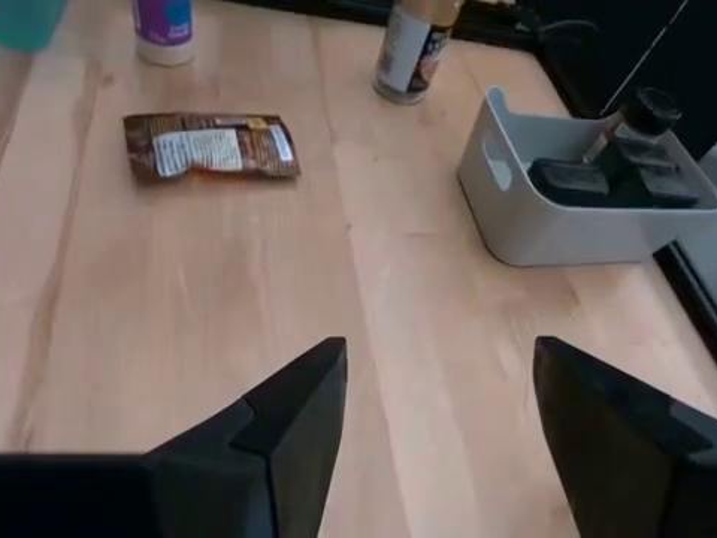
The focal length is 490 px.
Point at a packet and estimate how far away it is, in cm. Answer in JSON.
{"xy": [229, 144], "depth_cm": 37.4}
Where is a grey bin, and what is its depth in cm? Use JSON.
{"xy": [537, 232], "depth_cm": 37.2}
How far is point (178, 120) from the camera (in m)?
0.379
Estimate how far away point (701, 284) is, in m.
0.435
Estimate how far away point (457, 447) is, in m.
0.303
